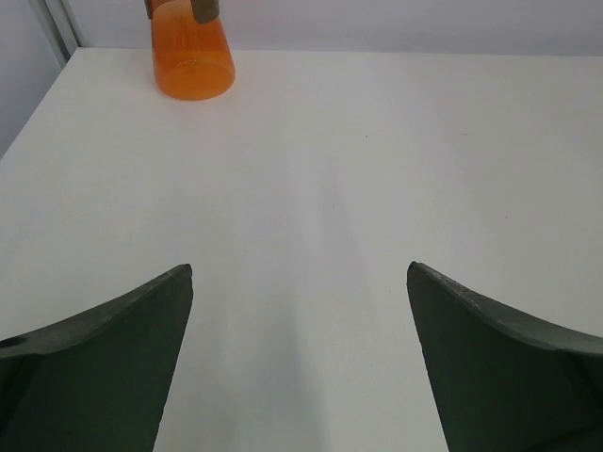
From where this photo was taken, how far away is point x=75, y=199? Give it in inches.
Close to 12.0in.
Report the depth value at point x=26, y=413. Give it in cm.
6.2cm.
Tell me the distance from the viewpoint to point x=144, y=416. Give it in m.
The camera is 0.105m from point x=144, y=416.
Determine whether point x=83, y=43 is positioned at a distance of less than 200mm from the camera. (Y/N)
N
